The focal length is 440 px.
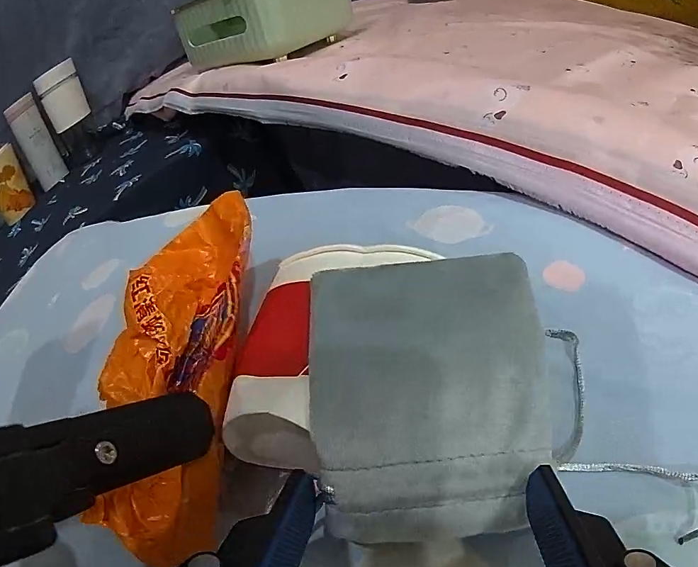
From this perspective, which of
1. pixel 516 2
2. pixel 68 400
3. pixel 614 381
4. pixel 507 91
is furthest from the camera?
pixel 516 2

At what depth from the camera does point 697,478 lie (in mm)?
99

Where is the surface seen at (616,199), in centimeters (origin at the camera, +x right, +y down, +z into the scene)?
(12.3, -4.6, 17.9)

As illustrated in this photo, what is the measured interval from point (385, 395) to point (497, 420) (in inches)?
1.23

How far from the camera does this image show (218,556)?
7.3cm

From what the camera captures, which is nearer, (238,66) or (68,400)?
(68,400)

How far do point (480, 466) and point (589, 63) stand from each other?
35.8cm

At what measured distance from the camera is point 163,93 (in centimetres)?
56.0

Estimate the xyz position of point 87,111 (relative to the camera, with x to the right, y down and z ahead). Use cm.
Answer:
(-49.3, -34.0, 67.0)

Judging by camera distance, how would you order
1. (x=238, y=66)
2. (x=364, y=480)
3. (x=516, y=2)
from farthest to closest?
(x=516, y=2), (x=238, y=66), (x=364, y=480)

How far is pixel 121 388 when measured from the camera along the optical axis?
0.128m

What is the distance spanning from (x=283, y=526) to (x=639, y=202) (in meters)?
0.196

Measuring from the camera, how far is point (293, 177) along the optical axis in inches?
25.54

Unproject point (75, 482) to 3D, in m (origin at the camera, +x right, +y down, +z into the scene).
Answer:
(-0.064, 0.039, 0.077)

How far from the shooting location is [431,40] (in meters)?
0.426

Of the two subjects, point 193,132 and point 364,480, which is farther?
point 193,132

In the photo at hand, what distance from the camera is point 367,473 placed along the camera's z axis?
0.100 meters

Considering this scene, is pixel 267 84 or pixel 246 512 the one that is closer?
pixel 246 512

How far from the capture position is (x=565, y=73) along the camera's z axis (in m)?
0.284

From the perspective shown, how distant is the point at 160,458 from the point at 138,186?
474 millimetres

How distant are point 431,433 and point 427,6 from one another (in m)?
0.785

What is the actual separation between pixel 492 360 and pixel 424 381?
22mm

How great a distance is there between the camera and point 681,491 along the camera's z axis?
9.8 centimetres
